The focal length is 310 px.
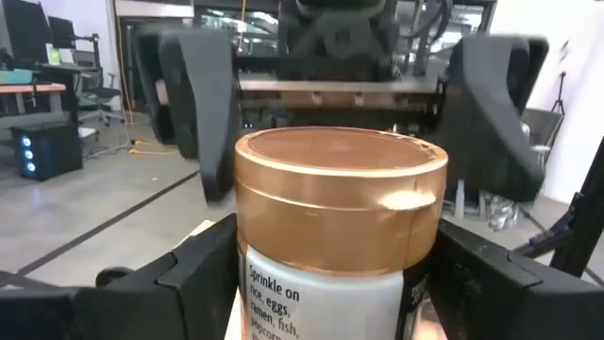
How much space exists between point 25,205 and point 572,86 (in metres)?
5.517

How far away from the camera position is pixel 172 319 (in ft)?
0.197

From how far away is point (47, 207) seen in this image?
247.1cm

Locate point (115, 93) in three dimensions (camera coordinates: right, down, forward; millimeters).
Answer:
(-2967, -1245, 4773)

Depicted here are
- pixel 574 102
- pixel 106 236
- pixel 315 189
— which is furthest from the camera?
pixel 574 102

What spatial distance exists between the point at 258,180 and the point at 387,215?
3.1cm

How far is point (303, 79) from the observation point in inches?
5.95

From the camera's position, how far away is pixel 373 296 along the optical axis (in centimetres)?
7.2

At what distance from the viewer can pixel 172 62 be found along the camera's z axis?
0.128m

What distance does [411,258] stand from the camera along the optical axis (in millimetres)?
75

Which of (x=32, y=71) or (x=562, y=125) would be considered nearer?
(x=32, y=71)

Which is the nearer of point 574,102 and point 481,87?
point 481,87

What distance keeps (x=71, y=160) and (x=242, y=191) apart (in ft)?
12.657

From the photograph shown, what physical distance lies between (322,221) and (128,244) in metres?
2.465

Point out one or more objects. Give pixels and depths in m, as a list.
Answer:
- gold lid (330, 208): 0.066 m

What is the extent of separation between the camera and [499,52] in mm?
128

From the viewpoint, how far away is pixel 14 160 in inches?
120.88

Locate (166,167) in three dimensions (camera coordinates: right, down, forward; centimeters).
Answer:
(-161.6, -6.3, 358.6)
